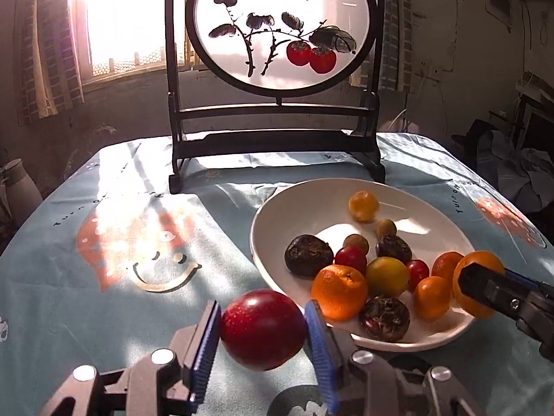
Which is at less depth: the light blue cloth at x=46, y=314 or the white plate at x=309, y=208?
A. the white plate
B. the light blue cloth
B

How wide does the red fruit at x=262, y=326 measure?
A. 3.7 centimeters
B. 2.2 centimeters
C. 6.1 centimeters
A

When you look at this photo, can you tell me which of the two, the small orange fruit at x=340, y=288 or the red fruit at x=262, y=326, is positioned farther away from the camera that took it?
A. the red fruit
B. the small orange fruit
B

